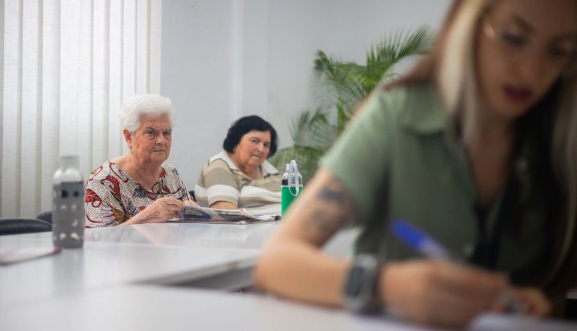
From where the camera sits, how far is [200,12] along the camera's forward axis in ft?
16.5

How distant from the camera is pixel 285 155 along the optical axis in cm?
562

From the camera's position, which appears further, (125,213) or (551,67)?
(125,213)

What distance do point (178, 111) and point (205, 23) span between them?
0.81 metres

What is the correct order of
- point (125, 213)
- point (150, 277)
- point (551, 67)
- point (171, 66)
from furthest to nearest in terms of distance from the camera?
point (171, 66) > point (125, 213) > point (150, 277) > point (551, 67)

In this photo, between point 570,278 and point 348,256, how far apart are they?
0.41 meters

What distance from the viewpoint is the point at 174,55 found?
4.83 meters

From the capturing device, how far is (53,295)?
95cm

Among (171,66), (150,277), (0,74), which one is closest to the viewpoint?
(150,277)

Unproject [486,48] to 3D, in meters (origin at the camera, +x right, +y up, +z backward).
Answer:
(0.29, 0.17, -0.90)

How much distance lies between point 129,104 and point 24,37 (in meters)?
1.04

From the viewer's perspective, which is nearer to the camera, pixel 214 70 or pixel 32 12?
pixel 32 12

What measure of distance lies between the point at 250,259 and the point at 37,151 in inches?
113

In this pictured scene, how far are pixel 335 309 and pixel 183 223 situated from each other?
188cm

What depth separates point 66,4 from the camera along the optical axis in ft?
12.9

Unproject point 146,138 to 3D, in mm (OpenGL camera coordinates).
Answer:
(-710, 137, -3088)

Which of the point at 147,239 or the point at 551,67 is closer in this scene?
the point at 551,67

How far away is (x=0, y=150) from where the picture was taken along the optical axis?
3.64m

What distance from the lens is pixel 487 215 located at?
3.18ft

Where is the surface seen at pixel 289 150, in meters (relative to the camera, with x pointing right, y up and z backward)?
(0.01, 0.14, -5.64)

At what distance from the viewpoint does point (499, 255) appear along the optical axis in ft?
3.28

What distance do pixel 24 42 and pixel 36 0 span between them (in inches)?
10.9

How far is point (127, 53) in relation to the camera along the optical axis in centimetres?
441
